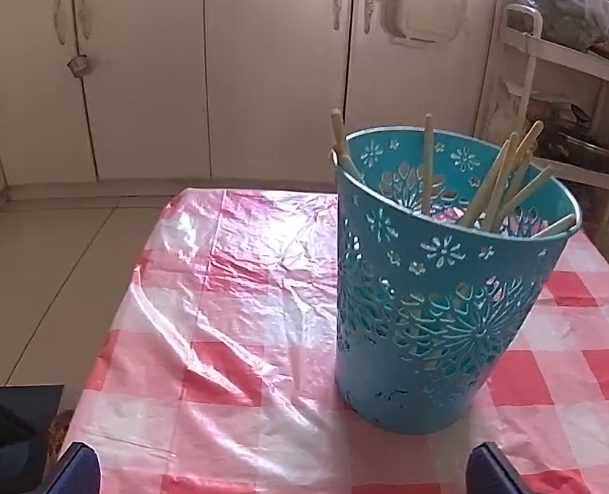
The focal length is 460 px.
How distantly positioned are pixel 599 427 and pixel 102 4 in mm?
1318

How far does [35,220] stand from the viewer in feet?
4.162

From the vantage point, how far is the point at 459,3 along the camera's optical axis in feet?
2.911

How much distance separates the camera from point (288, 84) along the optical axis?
115.1 centimetres

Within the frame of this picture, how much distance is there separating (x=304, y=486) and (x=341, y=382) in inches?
2.95

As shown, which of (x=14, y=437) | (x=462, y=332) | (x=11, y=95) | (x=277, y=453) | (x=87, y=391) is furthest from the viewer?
(x=11, y=95)

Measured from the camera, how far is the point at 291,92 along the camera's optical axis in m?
1.165

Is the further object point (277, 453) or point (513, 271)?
point (277, 453)

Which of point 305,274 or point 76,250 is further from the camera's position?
point 76,250

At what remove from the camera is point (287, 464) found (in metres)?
0.243

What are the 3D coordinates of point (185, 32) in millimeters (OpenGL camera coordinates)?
(-298, 575, -1071)

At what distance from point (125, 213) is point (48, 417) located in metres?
0.745

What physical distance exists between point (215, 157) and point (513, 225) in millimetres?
1114

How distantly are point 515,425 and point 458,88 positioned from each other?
104.7cm

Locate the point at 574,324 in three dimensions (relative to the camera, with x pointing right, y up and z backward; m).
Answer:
(0.252, -0.062, -0.363)

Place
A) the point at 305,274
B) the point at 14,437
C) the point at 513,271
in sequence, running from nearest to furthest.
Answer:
the point at 513,271 < the point at 305,274 < the point at 14,437

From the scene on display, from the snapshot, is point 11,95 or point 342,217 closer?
point 342,217

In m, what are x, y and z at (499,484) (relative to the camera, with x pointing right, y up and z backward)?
(0.045, -0.051, -0.085)

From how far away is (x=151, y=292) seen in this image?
14.18 inches

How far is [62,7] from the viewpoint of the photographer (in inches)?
39.22

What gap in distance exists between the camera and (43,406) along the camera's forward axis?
70.2 cm

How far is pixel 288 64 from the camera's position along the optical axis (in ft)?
3.676

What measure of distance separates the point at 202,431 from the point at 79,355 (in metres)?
0.712
